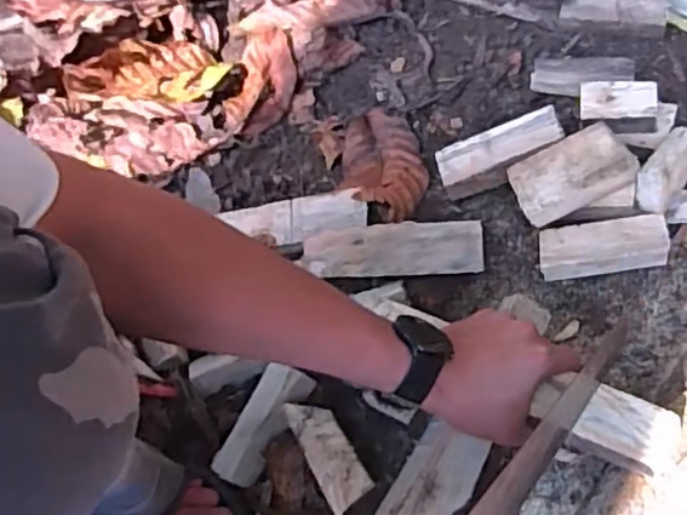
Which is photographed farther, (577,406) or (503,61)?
(503,61)

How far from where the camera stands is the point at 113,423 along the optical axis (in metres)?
0.244

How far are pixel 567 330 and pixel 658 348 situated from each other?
76 mm

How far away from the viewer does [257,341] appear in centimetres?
44.2

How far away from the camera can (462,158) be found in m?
0.657

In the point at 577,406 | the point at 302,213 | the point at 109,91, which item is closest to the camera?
the point at 577,406

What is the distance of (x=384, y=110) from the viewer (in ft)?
2.406

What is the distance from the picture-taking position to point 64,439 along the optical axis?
8.73 inches

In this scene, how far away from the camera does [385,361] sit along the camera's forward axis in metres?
0.467

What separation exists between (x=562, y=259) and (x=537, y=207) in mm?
49

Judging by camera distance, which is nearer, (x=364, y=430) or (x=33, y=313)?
(x=33, y=313)

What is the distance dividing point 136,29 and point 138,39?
0.026 metres

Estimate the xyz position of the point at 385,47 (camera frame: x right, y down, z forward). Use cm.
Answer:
(4.9, -22.0, 78.1)

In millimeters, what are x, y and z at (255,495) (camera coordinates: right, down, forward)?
(-66, 185, 572)

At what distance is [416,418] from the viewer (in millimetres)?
578

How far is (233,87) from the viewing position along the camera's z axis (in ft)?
2.656

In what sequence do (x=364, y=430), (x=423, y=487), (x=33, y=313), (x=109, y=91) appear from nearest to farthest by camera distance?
(x=33, y=313), (x=423, y=487), (x=364, y=430), (x=109, y=91)

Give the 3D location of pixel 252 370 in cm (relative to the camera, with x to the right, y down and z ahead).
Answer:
(-7.3, 9.6, 62.8)

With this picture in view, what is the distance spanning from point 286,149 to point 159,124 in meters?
0.129

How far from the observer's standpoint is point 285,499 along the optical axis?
21.88 inches

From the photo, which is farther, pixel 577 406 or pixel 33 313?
pixel 577 406

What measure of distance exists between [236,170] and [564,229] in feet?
1.097

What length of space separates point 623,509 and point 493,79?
17.54 inches
